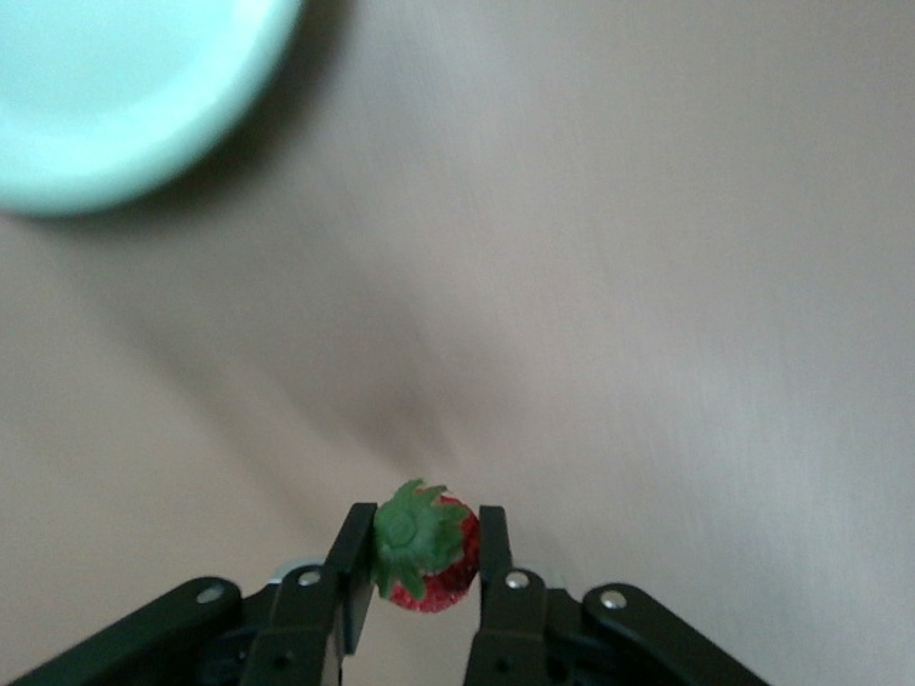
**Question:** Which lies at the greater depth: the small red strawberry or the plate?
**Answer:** plate

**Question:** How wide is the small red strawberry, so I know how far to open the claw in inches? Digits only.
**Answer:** 1.1

